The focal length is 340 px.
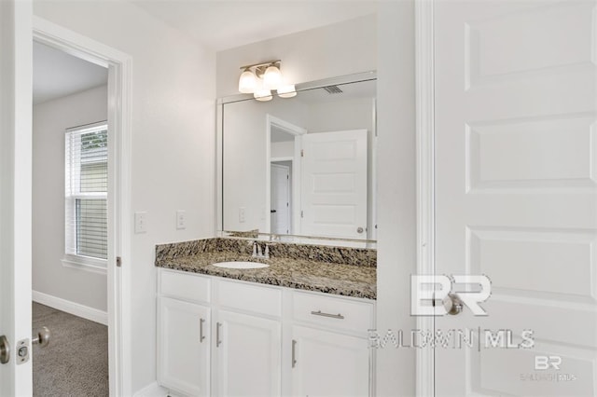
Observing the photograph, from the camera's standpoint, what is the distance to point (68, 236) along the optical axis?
3.71 meters

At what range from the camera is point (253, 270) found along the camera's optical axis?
192cm

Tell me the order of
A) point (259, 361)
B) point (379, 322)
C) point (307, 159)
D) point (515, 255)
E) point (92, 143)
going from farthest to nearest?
1. point (92, 143)
2. point (307, 159)
3. point (259, 361)
4. point (379, 322)
5. point (515, 255)

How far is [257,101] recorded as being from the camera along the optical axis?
2.47 m

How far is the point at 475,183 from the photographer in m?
1.21

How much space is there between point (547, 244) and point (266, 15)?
1890mm

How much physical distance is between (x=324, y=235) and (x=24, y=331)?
1601mm

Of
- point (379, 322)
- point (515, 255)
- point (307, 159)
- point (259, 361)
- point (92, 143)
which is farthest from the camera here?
point (92, 143)

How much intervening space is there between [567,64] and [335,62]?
4.36 ft

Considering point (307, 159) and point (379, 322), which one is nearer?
point (379, 322)

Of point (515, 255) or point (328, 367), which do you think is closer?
point (515, 255)

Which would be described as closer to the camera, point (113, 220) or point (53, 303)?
point (113, 220)

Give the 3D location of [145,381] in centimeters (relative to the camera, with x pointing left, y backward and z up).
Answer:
(93, -207, -111)

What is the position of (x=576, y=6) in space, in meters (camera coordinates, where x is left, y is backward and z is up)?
(-0.88, -1.08, 0.61)

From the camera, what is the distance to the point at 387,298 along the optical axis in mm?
1361

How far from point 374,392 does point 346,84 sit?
66.6 inches

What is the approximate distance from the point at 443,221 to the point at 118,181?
5.62 feet

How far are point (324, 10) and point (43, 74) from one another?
2.65m

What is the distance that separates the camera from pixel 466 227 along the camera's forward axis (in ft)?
4.00

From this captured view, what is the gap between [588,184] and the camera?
3.49 feet

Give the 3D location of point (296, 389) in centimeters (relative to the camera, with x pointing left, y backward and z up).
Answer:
(1, -168, -94)

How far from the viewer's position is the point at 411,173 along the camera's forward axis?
4.26 feet

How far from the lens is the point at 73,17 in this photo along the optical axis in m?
1.72
